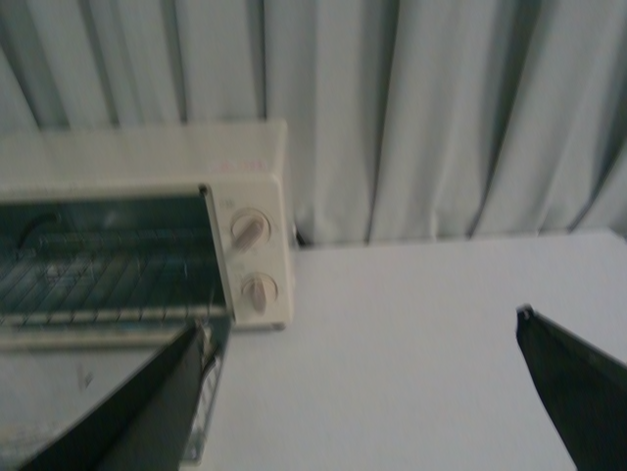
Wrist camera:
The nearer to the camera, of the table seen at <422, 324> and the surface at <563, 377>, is the surface at <563, 377>.
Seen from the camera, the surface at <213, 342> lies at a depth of 389 mm.
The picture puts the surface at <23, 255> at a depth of 495 mm.
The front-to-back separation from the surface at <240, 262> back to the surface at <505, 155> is 158 mm.
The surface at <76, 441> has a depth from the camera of 64 mm.
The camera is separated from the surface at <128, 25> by 437 mm.
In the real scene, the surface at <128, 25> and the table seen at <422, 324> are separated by 486 mm, point to point.
